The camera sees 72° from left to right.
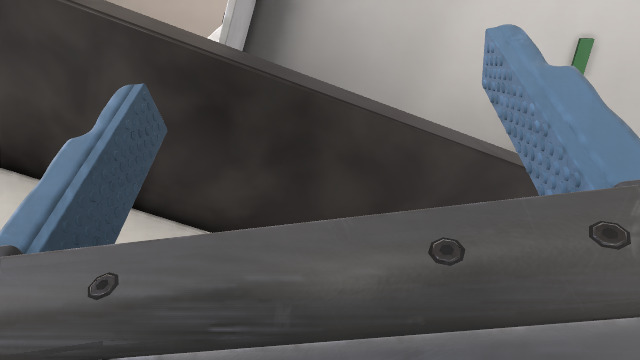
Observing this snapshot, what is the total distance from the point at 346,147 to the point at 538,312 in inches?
9.09

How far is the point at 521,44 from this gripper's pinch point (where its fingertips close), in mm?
64

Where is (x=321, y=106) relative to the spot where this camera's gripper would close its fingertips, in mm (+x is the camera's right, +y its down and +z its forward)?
(3, -12, 117)

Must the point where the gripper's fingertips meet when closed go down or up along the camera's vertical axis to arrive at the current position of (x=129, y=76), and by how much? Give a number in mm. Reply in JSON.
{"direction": "up", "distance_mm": 29}

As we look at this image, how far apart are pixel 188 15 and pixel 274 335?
1.134m

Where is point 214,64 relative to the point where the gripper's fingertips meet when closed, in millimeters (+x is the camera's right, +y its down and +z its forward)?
(-58, -34, 107)

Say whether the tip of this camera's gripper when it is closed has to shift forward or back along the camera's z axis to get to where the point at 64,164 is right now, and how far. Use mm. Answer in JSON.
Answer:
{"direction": "back", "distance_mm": 31}

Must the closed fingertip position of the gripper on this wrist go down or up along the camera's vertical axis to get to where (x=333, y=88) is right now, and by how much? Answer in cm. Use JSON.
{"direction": "up", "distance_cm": 2.5}

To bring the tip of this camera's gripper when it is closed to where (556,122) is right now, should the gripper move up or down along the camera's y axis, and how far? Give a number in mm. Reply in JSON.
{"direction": "down", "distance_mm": 20}

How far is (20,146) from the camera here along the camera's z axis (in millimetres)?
290

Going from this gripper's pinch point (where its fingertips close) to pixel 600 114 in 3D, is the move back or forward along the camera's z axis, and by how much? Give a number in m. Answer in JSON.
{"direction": "back", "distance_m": 0.054}

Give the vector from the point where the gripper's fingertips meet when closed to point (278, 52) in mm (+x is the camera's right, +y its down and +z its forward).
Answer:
(-39, -95, 294)

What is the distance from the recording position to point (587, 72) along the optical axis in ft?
1.442

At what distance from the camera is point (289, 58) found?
446mm

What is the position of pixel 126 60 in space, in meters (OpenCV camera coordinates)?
(-0.112, -0.069, 0.257)

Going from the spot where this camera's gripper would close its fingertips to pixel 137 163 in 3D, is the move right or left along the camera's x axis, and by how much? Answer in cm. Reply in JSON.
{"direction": "left", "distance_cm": 5.4}

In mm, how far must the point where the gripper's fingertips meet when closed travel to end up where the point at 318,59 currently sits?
309

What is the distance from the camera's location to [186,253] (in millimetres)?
68

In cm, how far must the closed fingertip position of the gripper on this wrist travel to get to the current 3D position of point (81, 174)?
7.5

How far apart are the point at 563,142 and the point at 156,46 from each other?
0.226m
